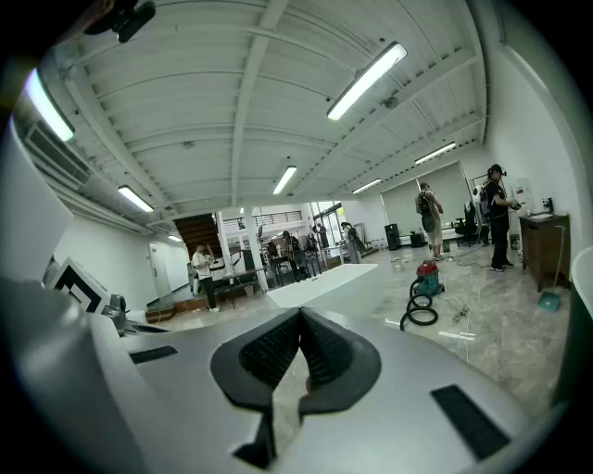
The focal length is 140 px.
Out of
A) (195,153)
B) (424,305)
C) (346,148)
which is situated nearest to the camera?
(424,305)

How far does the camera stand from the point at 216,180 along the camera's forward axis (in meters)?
2.811

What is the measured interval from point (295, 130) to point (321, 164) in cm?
126.6

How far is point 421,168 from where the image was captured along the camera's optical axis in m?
3.795

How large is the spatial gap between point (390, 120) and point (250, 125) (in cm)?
252.9

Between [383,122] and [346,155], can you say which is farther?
[346,155]

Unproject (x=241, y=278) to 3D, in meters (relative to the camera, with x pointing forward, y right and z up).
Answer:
(4.197, -1.875, -1.257)

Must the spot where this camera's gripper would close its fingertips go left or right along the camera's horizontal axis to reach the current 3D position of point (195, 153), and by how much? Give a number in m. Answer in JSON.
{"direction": "left", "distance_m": 1.752}

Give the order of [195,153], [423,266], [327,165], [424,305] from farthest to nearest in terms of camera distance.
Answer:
1. [327,165]
2. [195,153]
3. [423,266]
4. [424,305]

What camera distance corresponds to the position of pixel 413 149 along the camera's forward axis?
2.697 m

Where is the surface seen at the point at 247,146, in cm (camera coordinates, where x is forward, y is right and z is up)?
(213.9, -92.6, 163.4)

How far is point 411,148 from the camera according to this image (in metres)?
2.723

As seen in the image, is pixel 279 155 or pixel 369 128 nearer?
pixel 369 128

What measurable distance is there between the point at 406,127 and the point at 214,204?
211.73 inches

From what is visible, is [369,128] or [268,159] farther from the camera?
[268,159]

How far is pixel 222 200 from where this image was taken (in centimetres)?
386.0

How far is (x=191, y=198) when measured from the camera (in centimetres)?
307.5

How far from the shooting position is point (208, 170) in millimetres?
2379

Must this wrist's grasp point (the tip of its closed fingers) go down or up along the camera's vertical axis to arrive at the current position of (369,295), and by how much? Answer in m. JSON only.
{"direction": "down", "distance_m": 0.714}

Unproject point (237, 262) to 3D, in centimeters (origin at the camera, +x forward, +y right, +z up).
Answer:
(444.6, -209.7, -79.4)

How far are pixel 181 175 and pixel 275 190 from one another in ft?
7.188

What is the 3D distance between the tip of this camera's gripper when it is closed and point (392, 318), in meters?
1.968

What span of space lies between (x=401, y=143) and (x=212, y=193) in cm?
500.5

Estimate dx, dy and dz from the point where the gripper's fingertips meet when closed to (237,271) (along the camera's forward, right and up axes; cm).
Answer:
(430.2, -208.6, -105.0)

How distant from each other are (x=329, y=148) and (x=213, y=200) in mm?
3450

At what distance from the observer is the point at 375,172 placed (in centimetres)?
394.4

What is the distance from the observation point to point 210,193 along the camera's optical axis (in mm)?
3217
